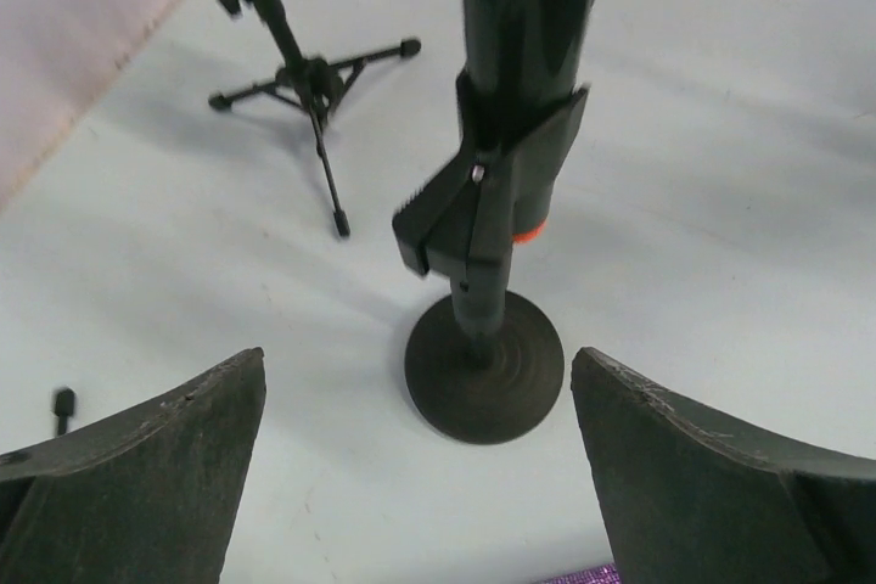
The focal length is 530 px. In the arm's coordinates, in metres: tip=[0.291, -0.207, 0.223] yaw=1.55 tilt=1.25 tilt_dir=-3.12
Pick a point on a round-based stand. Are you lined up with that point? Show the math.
Round-based stand: at (486, 404)
Going straight down, the gripper lands at: (464, 438)
Offset right in the image ~ 0.016 m
Offset up in the image ~ 0.020 m
Image right, in the arm's axes = (cos(yaw), sin(yaw)) = (cos(1.55), sin(1.55)) = (0.021, 1.000)
Image up, in the arm's axes = (-sin(yaw), cos(yaw)) = (-1.000, 0.021)
Move = offset right * image right + offset up * image up = 0.016 * (0.021, 1.000) + 0.020 * (-1.000, 0.021) = (-0.020, 0.016) m
Goal = tip + move = (0.291, -0.207) + (-0.020, 0.016) = (0.271, -0.191) m
Distance to move = sqrt((-0.020)**2 + 0.016**2) = 0.026 m
Lined up (within 0.02 m)? 0.026 >= 0.02, so no
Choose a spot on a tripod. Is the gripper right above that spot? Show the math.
Tripod: at (307, 76)
Going straight down, the gripper lands at: (464, 438)
Offset right in the image ~ -0.106 m
Offset up in the image ~ 0.260 m
Image right, in the arm's axes = (cos(yaw), sin(yaw)) = (cos(1.55), sin(1.55)) = (0.021, 1.000)
Image up, in the arm's axes = (-sin(yaw), cos(yaw)) = (-1.000, 0.021)
Move = offset right * image right + offset up * image up = -0.106 * (0.021, 1.000) + 0.260 * (-1.000, 0.021) = (-0.262, -0.101) m
Goal = tip + move = (0.291, -0.207) + (-0.262, -0.101) = (0.029, -0.308) m
Distance to move = sqrt((-0.262)**2 + (-0.101)**2) = 0.281 m
Lined up (within 0.02 m)? 0.281 >= 0.02, so no
